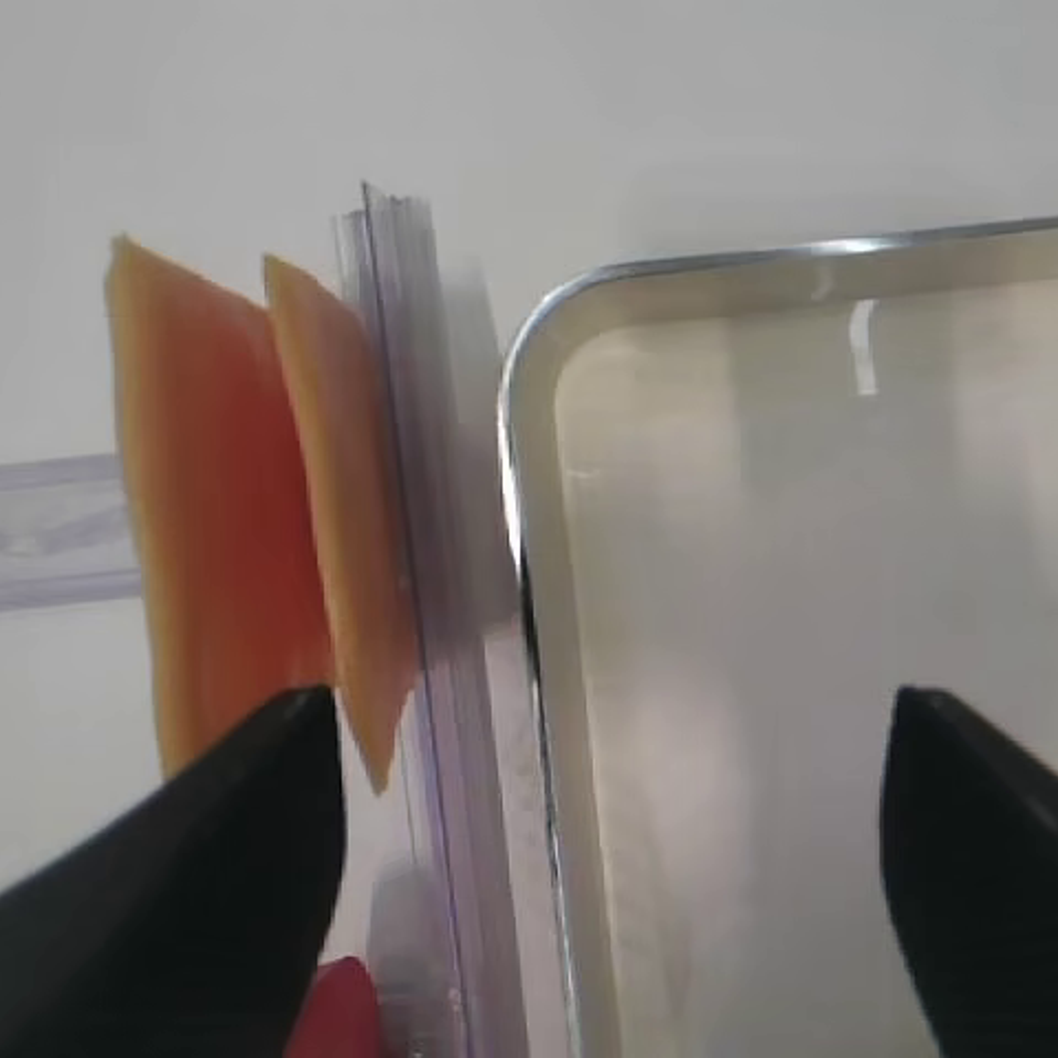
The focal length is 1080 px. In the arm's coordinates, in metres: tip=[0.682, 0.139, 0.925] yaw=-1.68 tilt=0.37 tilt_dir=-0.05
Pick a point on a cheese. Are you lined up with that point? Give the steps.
Cheese: at (228, 554)
Going straight down, the gripper lands at: (616, 597)
Error right in the picture ≈ -0.064 m
Error up in the picture ≈ 0.016 m
Picture right, in the arm's axes = (cos(yaw), sin(yaw)) = (cos(-1.68), sin(-1.68)) = (-0.109, -0.994)
Picture up, in the arm's axes = (-sin(yaw), cos(yaw)) = (0.994, -0.109)
Move = error right × picture right + error up × picture up = -0.064 × (-0.109, -0.994) + 0.016 × (0.994, -0.109) = (0.023, 0.062) m
New position = tip + move = (0.682, 0.139) + (0.023, 0.062) = (0.705, 0.201) m
Length of the move = √(0.023² + 0.062²) = 0.066 m
Lined up (within 0.02 m)? 0.066 ≥ 0.02, so no
